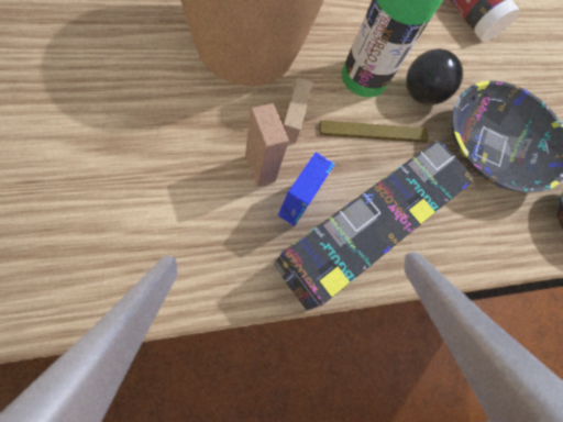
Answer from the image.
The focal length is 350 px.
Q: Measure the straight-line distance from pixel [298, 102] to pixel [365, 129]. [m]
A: approx. 0.078 m
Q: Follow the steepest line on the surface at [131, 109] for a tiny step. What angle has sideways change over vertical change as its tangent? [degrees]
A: approx. 90 degrees
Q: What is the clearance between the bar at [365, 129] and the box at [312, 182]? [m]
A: approx. 0.056 m
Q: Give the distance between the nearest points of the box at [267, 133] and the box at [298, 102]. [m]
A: approx. 0.022 m
